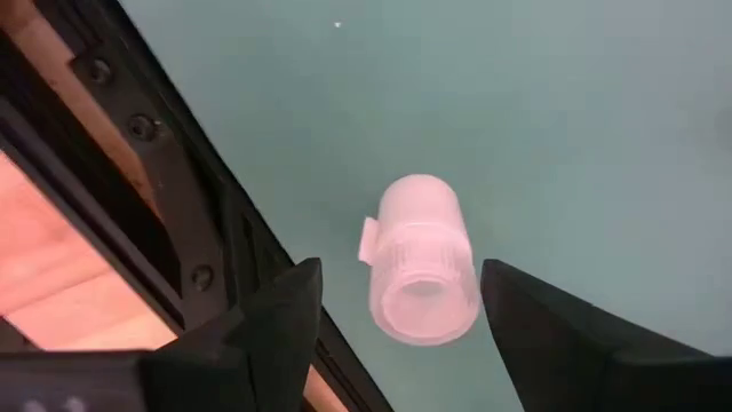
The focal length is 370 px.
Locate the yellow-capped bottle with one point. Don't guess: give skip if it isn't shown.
skip
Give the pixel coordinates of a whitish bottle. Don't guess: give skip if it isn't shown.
[422, 260]
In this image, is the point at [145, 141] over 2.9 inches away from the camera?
yes
